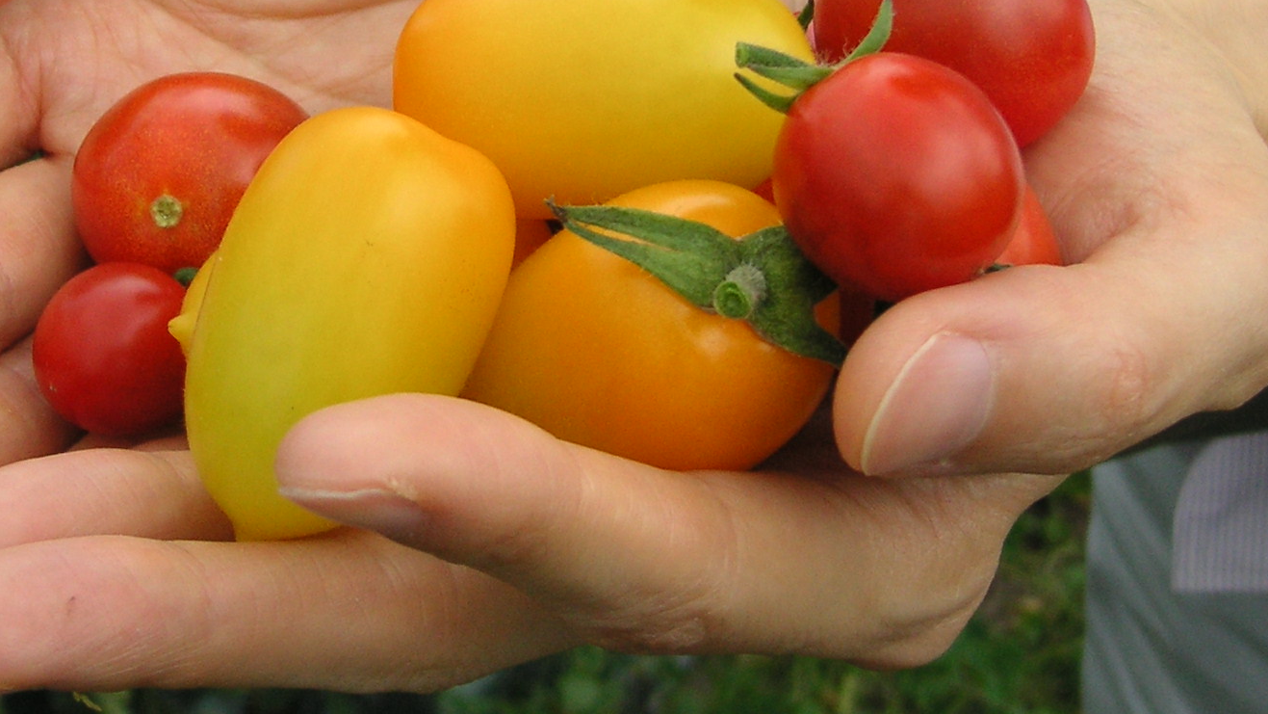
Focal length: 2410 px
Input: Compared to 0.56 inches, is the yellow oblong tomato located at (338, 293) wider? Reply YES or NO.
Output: YES
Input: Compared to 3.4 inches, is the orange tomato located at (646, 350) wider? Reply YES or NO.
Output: NO
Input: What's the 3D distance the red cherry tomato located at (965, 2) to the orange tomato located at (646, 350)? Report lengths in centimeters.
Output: About 5.9 centimeters, straight-line.
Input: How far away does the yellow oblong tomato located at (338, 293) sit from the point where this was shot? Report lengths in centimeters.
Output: The depth is 28.9 centimeters.
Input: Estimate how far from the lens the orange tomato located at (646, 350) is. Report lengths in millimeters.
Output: Roughly 286 millimeters from the viewpoint.
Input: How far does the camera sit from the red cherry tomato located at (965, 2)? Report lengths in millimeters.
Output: Around 297 millimeters.
